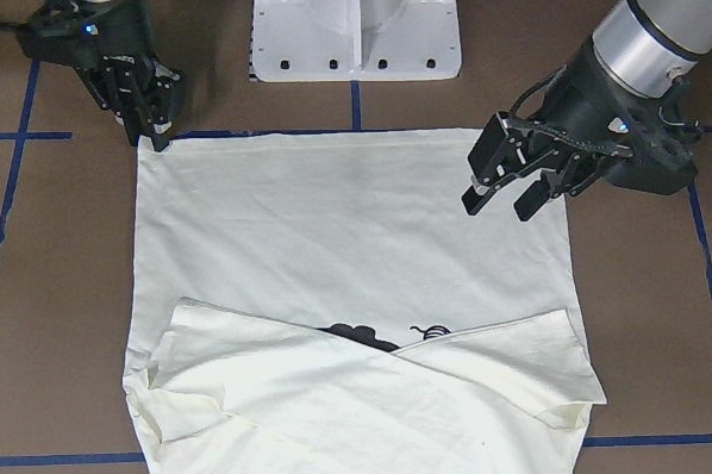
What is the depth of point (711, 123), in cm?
103.2
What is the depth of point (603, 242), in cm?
95.4
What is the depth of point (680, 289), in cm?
92.9
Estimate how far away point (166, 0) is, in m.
1.072
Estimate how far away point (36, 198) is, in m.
0.936
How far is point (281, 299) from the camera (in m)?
0.894
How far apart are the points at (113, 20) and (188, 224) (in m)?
0.221
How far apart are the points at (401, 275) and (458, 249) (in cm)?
7.3
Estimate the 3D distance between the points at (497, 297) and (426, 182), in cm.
17.0
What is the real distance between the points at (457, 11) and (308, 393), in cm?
56.0
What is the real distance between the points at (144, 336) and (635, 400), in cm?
52.5
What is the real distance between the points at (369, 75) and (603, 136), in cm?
45.8
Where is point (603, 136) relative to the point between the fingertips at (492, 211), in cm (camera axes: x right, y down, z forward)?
7.8, -4.1, -11.4
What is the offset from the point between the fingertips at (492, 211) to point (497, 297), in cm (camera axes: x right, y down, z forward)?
1.9, 7.2, 14.8
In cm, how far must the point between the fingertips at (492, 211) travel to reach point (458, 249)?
17.0
